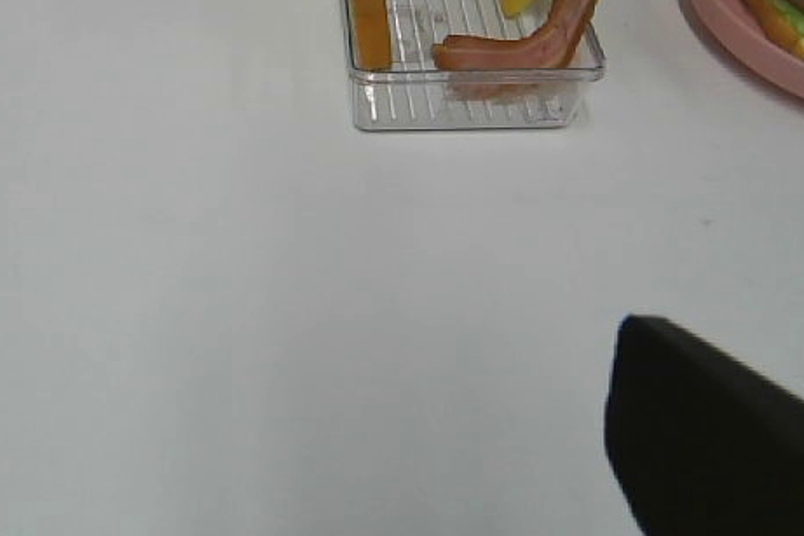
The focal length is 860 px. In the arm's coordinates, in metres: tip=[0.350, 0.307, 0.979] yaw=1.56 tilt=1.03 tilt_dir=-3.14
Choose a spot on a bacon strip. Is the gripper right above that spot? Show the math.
Bacon strip: pixel (550, 46)
Going straight down, the gripper lands: below the image
Offset right in the image ≈ 0.153 m
Offset up in the image ≈ 0.305 m
Image right, in the arm's axes = (cos(yaw), sin(yaw)) = (cos(1.56), sin(1.56)) = (0.011, 1.000)
Image up, in the arm's axes = (-sin(yaw), cos(yaw)) = (-1.000, 0.011)
Move = offset right × image right + offset up × image up = 0.153 × (0.011, 1.000) + 0.305 × (-1.000, 0.011) = (-0.303, 0.156) m
Goal = tip + move = (0.350, 0.307) + (-0.303, 0.156) = (0.047, 0.463) m
Length of the move = √((-0.303)² + 0.156²) = 0.341 m
Lined up (within 0.02 m)? 0.341 ≥ 0.02, so no
